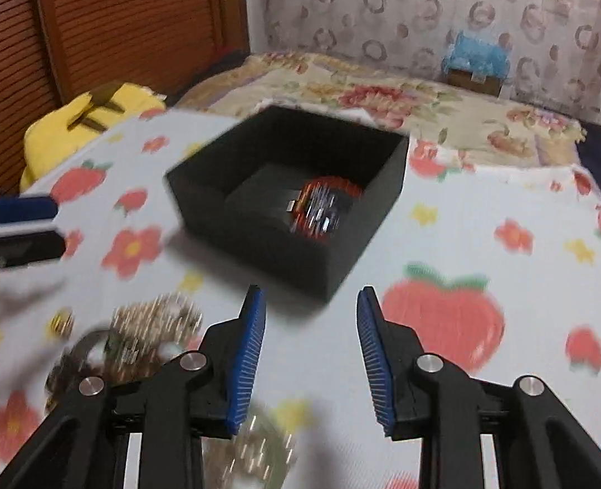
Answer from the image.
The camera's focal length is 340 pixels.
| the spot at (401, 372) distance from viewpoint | 7.7 cm |
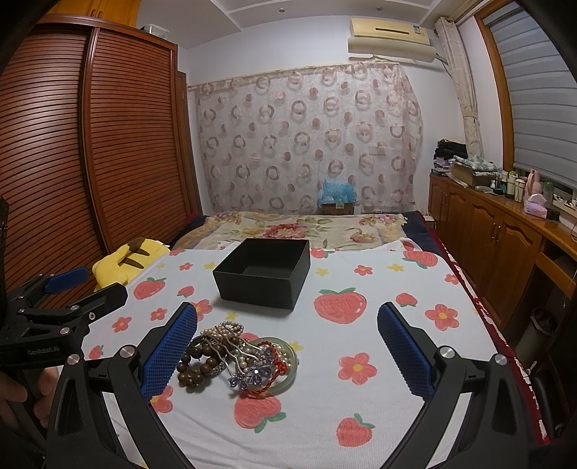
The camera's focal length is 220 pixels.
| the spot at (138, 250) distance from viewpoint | 72.5 cm |
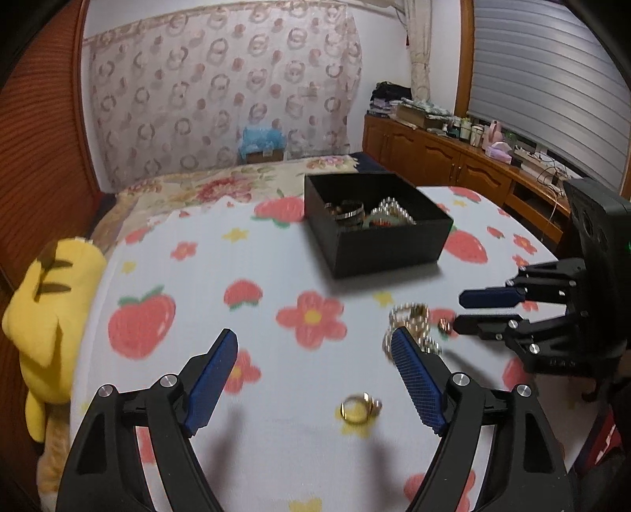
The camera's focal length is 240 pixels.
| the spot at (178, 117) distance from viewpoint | 142.0 cm |
